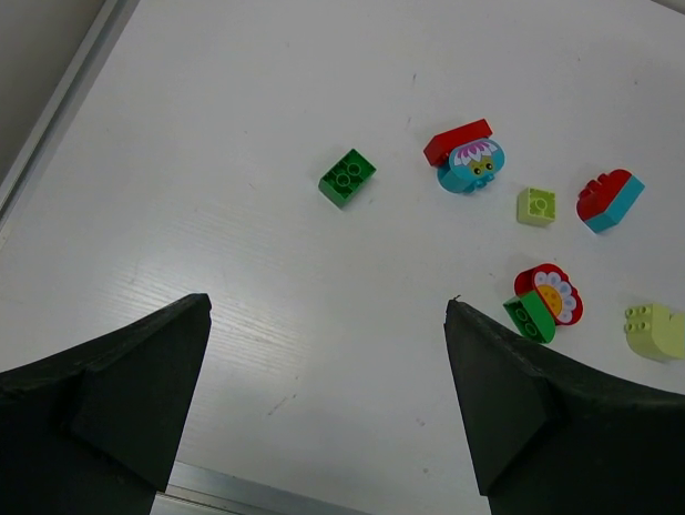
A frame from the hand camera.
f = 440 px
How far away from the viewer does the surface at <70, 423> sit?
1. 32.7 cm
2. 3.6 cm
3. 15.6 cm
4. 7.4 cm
4
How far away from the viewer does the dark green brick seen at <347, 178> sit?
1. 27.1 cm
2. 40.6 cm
2
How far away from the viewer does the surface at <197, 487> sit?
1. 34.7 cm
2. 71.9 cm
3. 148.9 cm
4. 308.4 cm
1
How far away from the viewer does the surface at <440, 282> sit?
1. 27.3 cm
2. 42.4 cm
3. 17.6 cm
2
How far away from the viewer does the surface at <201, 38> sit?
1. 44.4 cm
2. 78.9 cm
1
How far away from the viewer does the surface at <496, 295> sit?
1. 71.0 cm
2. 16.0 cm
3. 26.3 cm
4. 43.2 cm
4
